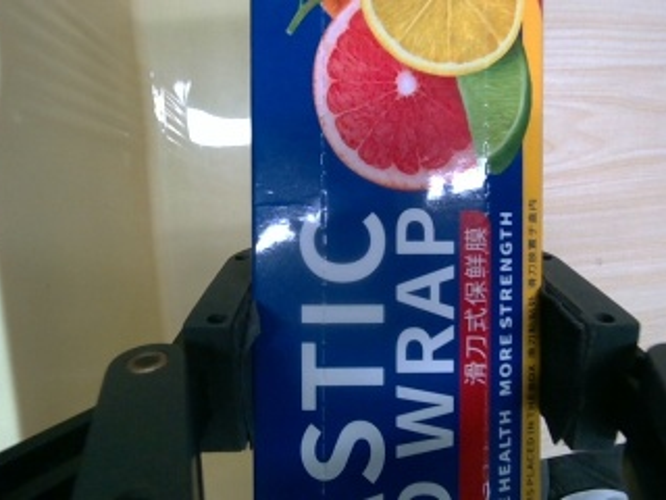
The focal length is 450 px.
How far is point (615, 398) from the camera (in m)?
0.08
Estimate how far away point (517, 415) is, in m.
0.09
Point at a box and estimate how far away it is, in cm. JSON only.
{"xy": [396, 117], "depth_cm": 8.5}
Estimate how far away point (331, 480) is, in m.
0.09
